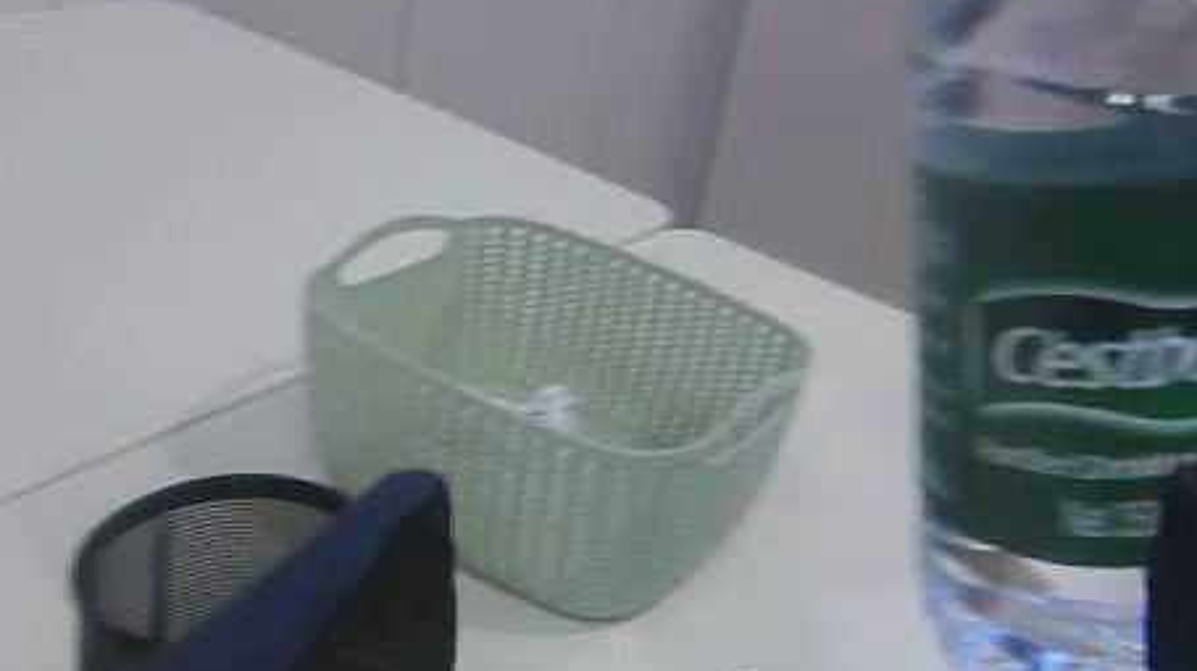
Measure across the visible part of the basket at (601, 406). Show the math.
Real span ≈ 21.5 cm
Edges: (308, 289), (744, 507)
Apparent span = √((744 - 308)² + (507 - 289)²) = 487 px
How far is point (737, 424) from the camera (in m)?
0.519
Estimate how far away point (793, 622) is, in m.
0.558
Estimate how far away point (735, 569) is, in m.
0.583
